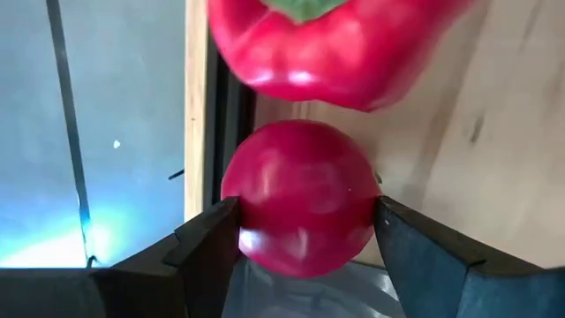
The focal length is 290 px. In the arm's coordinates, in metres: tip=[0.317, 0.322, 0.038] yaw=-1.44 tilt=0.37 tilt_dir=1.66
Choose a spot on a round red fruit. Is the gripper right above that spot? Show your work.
Round red fruit: at (303, 196)
Where the gripper would land: (310, 211)
Error right in the image ≈ 0.000 m
Error up in the image ≈ 0.011 m
Image right, in the arm's axes = (cos(yaw), sin(yaw)) = (cos(-1.44), sin(-1.44)) = (0.130, -0.991)
Image up, in the arm's axes = (-sin(yaw), cos(yaw)) = (0.991, 0.130)
Move = error right × image right + error up × image up = 0.000 × (0.130, -0.991) + 0.011 × (0.991, 0.130) = (0.011, 0.001) m
Goal = tip + move = (0.317, 0.322) + (0.011, 0.001) = (0.328, 0.323) m
Length of the move = √(0.011² + 0.001²) = 0.011 m
Lined up (within 0.02 m)? 0.011 < 0.02, so yes
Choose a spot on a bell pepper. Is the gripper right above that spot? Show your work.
Bell pepper: at (322, 49)
Where the gripper would land: (310, 211)
Error right in the image ≈ 0.009 m
Error up in the image ≈ 0.056 m
Image right, in the arm's axes = (cos(yaw), sin(yaw)) = (cos(-1.44), sin(-1.44)) = (0.130, -0.991)
Image up, in the arm's axes = (-sin(yaw), cos(yaw)) = (0.991, 0.130)
Move = error right × image right + error up × image up = 0.009 × (0.130, -0.991) + 0.056 × (0.991, 0.130) = (0.057, -0.002) m
Goal = tip + move = (0.317, 0.322) + (0.057, -0.002) = (0.374, 0.320) m
Length of the move = √(0.057² + (-0.002)²) = 0.057 m
Lined up (within 0.02 m)? 0.057 ≥ 0.02, so no
